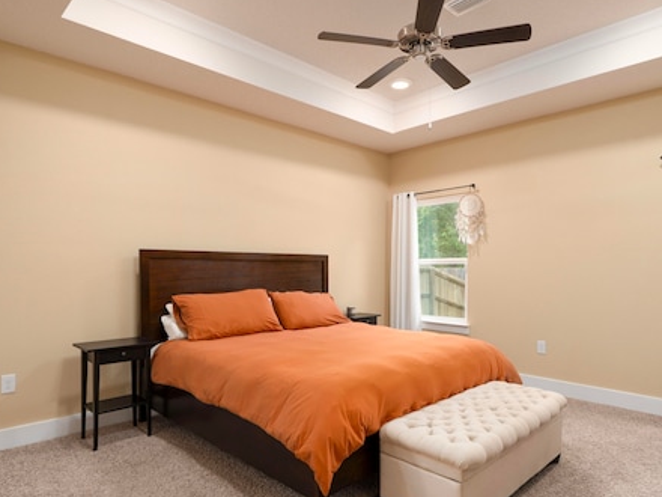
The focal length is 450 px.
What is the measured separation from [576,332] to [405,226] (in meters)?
2.22

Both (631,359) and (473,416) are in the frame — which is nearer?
(473,416)

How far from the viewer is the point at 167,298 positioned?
3630 mm

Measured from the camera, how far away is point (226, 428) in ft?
8.50

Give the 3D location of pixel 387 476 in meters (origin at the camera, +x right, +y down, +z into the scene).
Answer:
(0.28, 1.12, 2.12)

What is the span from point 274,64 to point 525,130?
2.52 m

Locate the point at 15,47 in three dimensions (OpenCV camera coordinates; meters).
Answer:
(-2.10, -1.33, 3.19)

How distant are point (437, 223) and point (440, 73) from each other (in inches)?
103

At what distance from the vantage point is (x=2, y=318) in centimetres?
303

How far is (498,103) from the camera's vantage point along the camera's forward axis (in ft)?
13.4

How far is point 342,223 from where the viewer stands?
5.26m

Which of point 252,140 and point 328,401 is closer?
point 328,401

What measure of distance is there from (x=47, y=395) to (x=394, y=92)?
396cm

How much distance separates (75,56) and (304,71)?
1.76 metres

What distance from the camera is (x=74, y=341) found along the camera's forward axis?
3.31 m

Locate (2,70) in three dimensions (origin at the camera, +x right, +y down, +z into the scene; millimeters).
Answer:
(-2146, -1157, 3128)

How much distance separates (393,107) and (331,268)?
188cm

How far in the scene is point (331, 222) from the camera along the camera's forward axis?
515cm

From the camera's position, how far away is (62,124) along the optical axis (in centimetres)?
335

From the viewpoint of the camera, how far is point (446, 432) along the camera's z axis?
2020 millimetres

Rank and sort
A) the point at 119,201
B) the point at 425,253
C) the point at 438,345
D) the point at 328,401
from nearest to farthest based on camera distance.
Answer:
the point at 328,401 < the point at 438,345 < the point at 119,201 < the point at 425,253

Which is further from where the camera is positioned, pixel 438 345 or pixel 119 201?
pixel 119 201

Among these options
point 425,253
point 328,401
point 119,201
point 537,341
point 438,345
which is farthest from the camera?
point 425,253
